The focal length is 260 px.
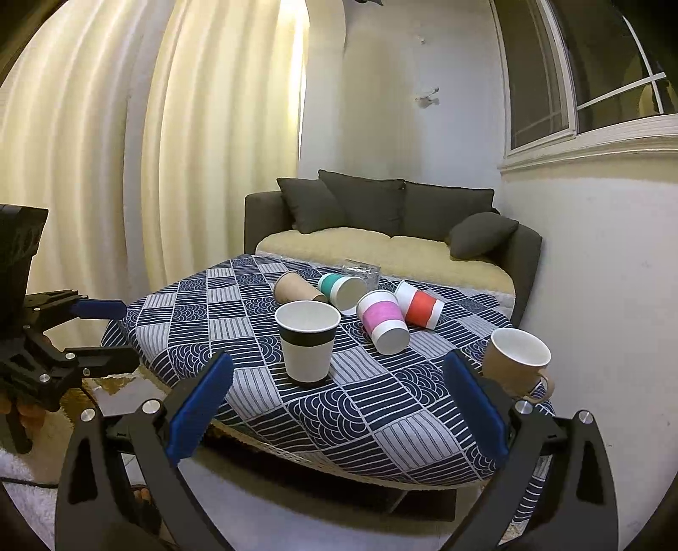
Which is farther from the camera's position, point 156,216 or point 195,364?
point 156,216

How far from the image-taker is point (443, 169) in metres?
1.416

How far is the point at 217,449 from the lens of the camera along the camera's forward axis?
55.1 centimetres

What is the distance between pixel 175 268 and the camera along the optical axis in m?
1.038

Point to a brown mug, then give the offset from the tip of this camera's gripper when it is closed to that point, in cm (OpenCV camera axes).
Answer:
(515,360), offset (21.9, 6.0, 12.5)

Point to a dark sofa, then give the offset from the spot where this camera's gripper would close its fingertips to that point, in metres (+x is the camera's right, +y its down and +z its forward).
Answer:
(389, 229), offset (0.308, -0.341, 1.342)

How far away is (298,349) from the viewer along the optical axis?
0.280 meters

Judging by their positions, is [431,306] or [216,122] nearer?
[431,306]

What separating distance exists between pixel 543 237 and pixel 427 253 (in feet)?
1.737

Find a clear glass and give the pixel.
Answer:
(360, 271)

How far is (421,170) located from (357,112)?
0.579 metres

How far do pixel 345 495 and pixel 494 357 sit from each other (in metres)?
0.485

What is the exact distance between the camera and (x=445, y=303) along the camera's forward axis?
0.576m

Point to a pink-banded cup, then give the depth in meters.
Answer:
(382, 321), 0.377 meters

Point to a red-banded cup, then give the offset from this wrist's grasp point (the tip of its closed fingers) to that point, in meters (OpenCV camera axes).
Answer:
[419, 310], offset (0.146, 0.014, 0.312)

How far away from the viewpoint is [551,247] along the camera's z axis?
28.18 inches

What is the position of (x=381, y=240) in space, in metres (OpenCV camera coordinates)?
(0.231, -0.211, 1.304)

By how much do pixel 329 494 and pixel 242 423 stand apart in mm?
375

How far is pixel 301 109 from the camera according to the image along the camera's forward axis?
1616mm

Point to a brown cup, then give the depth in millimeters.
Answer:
(296, 288), 471 millimeters

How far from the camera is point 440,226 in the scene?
1.349 metres

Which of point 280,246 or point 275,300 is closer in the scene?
point 275,300

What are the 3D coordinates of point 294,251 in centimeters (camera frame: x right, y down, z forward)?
(-17.7, -12.8, 109.8)
